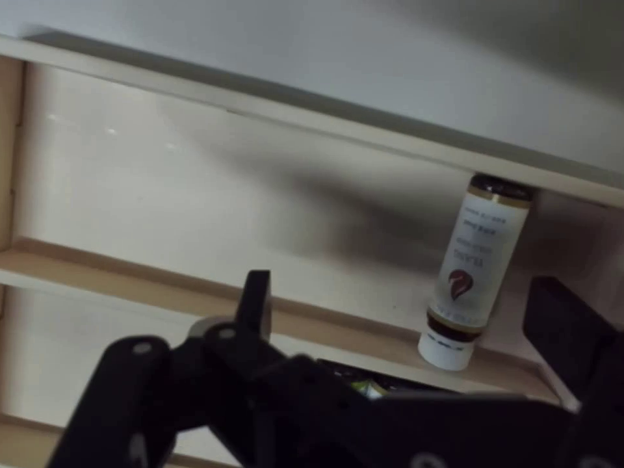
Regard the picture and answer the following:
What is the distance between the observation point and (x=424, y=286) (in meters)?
0.212

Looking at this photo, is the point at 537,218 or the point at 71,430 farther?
the point at 537,218

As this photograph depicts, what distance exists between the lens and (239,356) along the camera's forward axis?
106mm

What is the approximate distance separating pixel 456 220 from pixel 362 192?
0.137ft

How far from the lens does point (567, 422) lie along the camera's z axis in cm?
8.8

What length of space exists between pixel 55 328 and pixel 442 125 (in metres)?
0.194

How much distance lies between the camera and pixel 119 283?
0.202m

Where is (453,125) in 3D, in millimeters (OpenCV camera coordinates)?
(58, -45, 197)

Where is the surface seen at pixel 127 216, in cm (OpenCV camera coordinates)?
(-7.9, -0.7, 20.5)

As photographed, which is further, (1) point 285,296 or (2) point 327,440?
(1) point 285,296

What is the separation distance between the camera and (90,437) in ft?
0.268

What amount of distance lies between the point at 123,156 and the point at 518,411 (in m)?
0.172

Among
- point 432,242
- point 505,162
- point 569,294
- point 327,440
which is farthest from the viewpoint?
point 432,242

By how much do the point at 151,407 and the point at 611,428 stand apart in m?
0.082

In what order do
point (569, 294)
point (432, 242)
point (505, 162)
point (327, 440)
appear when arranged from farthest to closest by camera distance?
1. point (432, 242)
2. point (505, 162)
3. point (569, 294)
4. point (327, 440)

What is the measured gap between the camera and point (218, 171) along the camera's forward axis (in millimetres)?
199

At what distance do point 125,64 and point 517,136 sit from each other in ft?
0.534

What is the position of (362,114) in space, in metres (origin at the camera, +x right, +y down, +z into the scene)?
(0.021, -0.049, 0.196)

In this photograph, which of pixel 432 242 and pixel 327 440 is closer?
pixel 327 440

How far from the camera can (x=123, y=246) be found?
20.9cm

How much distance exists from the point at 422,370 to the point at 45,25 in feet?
0.673

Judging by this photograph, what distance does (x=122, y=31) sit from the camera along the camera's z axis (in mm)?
189

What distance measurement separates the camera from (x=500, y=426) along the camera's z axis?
3.48 inches
